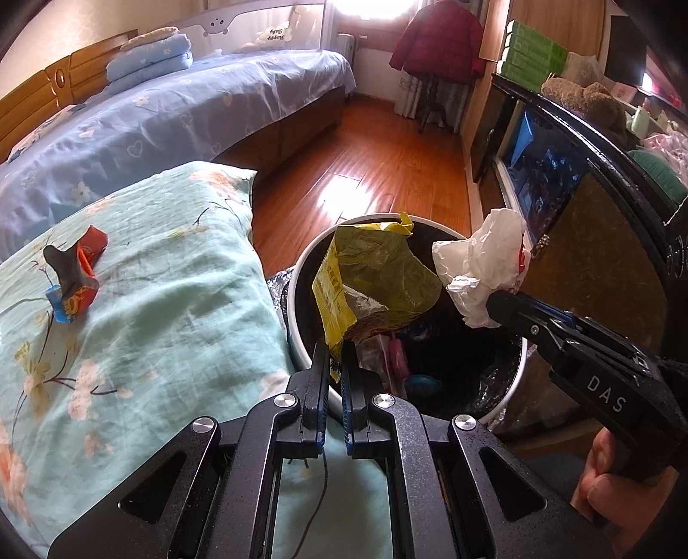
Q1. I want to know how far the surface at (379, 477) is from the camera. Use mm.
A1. Roughly 117 mm.

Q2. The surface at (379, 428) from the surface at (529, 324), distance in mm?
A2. Roughly 100 mm.

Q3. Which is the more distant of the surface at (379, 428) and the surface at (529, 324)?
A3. The surface at (529, 324).

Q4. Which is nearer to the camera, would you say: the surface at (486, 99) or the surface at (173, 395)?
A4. The surface at (173, 395).

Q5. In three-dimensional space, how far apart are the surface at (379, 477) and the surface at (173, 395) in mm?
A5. Roughly 122 mm.

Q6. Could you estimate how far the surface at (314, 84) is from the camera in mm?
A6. Roughly 938 mm.

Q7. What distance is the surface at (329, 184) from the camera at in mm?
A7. Roughly 1087 mm.

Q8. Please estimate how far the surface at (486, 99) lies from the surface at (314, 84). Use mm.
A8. Roughly 899 mm.

